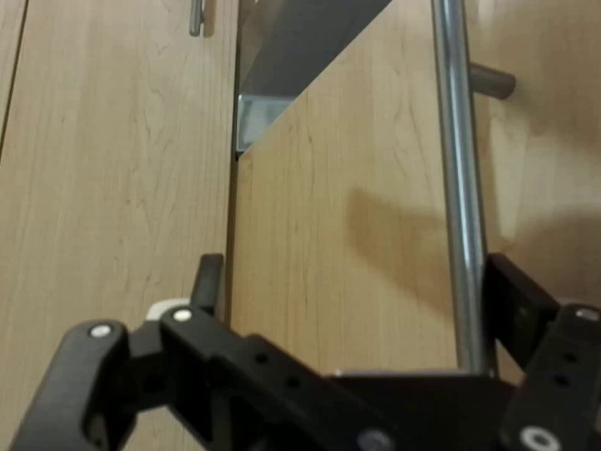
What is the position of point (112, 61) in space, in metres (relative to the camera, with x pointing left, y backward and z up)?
(0.220, -0.524, 0.193)

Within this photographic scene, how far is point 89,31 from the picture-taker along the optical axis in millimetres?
532

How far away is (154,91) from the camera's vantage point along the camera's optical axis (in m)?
0.516

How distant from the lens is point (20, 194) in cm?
47.5

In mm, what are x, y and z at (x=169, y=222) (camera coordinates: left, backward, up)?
(138, -475, 3)

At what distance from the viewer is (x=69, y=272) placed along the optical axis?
45.5 centimetres

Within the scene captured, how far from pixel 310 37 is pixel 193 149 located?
172mm

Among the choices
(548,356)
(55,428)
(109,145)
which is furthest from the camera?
(109,145)

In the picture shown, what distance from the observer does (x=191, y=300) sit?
0.405ft

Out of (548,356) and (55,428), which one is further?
(548,356)

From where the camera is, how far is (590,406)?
82 mm

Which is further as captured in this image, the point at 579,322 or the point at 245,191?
the point at 245,191

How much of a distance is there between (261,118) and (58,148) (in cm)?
22.8

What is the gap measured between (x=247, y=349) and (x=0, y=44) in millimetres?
602

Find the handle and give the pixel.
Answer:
(463, 188)

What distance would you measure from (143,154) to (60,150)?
0.093 meters

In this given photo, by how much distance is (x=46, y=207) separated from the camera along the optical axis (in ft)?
1.550

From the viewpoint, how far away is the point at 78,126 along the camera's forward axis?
499mm
